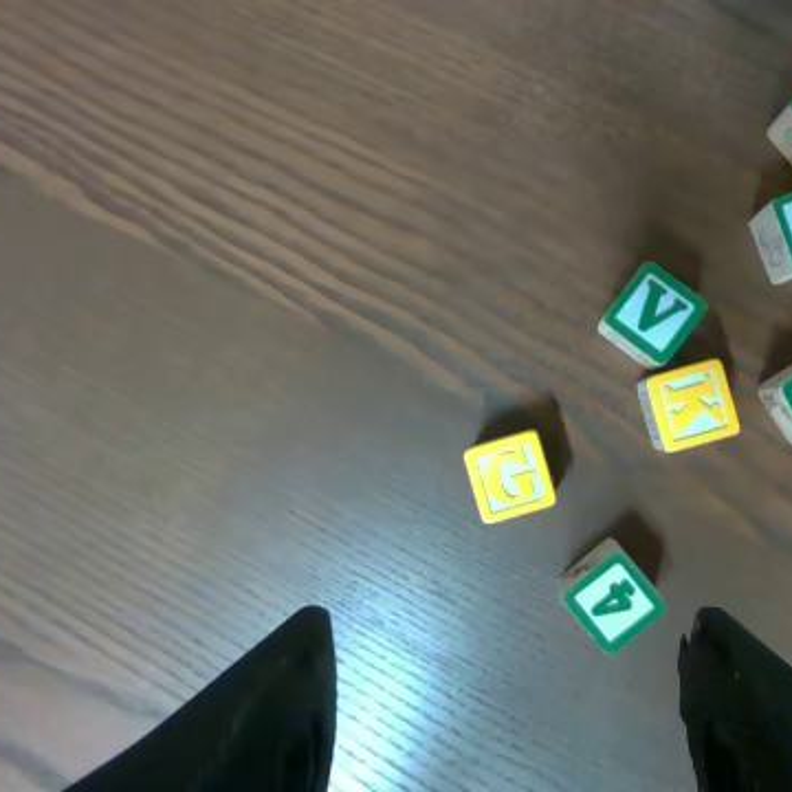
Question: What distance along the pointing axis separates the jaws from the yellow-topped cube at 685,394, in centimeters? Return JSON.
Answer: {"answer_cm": 17.7}

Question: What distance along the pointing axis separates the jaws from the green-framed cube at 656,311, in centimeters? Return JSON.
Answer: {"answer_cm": 19.2}

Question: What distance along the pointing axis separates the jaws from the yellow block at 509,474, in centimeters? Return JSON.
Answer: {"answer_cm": 16.6}

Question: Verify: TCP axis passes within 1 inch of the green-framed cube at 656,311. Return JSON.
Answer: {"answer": false}

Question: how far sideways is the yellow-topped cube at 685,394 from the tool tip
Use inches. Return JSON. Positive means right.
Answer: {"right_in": 2.8}

